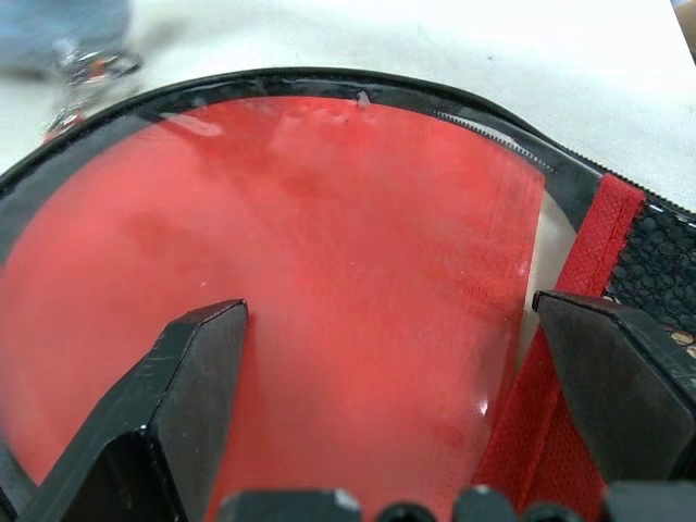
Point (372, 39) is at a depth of 193mm.
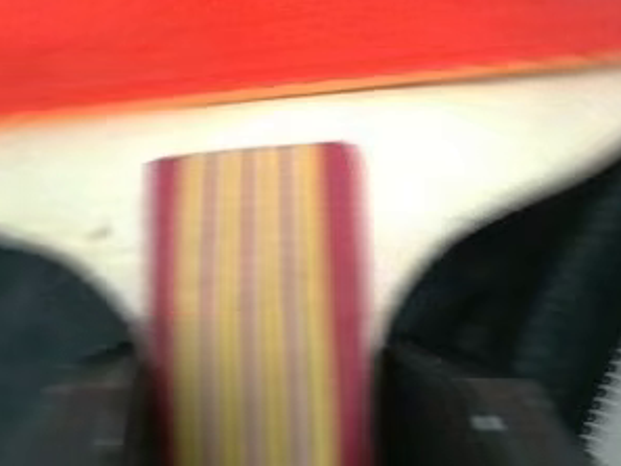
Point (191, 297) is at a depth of 88mm.
